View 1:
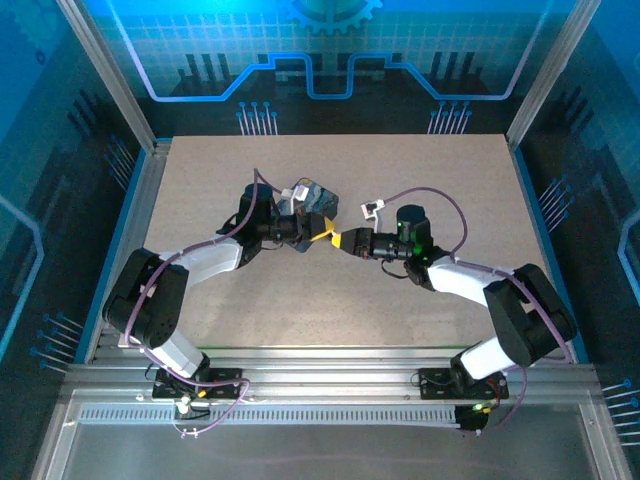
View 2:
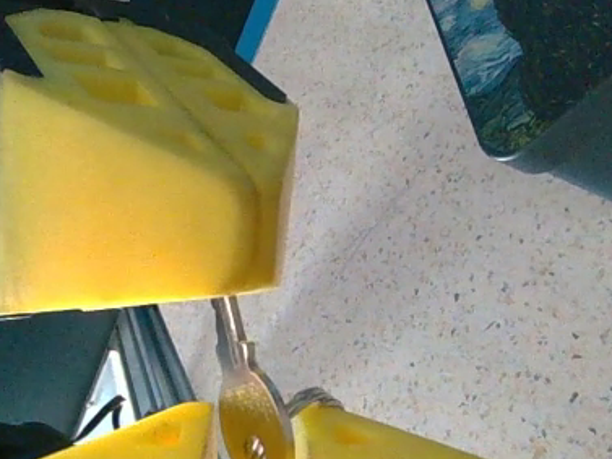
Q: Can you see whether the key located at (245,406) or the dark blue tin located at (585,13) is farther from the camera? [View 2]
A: The dark blue tin.
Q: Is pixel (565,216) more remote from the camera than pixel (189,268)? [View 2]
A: Yep.
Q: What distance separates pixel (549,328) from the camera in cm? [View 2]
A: Around 25.4 centimeters.
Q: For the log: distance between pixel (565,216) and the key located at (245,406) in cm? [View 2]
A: Around 20.8 centimeters.
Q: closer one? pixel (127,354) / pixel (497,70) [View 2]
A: Pixel (497,70).
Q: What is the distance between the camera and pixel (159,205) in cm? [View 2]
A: Around 7.8 centimeters.
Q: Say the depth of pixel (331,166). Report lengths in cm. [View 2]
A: Around 42.9 centimeters.
